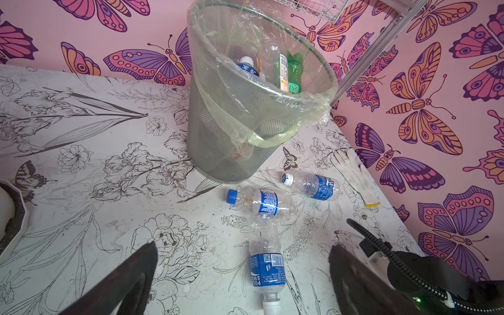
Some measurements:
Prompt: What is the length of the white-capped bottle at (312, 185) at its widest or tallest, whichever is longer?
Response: 16.5 cm end to end.

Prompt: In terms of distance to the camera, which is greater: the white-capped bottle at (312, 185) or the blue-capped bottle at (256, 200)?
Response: Probably the white-capped bottle.

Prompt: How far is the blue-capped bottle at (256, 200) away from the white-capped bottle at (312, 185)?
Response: It's about 18.5 cm.

